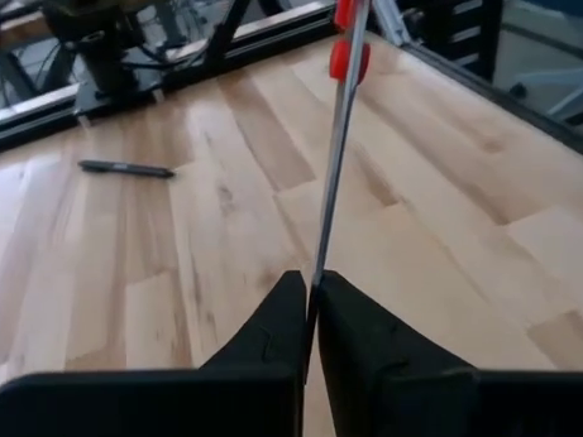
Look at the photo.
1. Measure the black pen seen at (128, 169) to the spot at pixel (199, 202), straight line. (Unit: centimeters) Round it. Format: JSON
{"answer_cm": 12}
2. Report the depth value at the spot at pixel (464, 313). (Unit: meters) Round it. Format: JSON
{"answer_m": 0.24}
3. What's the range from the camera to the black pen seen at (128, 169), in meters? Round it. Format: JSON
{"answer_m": 0.44}
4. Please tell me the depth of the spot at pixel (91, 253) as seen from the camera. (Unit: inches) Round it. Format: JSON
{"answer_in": 14}
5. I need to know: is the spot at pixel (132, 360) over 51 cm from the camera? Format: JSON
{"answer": false}
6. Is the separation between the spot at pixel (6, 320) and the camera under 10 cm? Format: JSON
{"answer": false}
